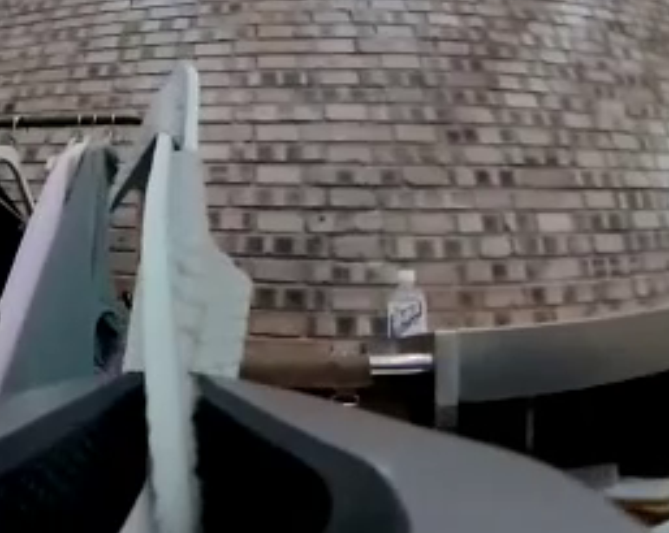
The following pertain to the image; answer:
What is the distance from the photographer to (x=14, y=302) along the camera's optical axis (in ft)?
1.259

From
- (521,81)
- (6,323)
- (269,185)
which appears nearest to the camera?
(6,323)

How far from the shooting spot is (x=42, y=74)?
84.8 centimetres

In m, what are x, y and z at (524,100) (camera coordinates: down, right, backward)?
(-0.448, 0.584, -1.131)

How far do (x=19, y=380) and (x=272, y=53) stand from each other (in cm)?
101.3

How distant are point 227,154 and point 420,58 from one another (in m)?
0.638

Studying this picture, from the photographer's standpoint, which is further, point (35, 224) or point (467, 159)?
point (467, 159)

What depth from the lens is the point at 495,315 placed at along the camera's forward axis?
983 mm

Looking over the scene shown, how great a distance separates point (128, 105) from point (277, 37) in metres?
0.484

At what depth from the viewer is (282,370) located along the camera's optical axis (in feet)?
1.442

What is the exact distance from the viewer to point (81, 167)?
44.1 centimetres

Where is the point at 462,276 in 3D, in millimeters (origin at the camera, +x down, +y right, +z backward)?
(28, 298, -985)

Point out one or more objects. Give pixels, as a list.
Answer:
- slipper (175, 367)

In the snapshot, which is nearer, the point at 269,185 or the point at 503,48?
the point at 269,185

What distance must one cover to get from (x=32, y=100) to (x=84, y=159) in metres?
0.721

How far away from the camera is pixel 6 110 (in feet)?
2.633

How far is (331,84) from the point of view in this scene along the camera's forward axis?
1022 mm

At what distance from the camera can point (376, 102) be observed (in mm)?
1034
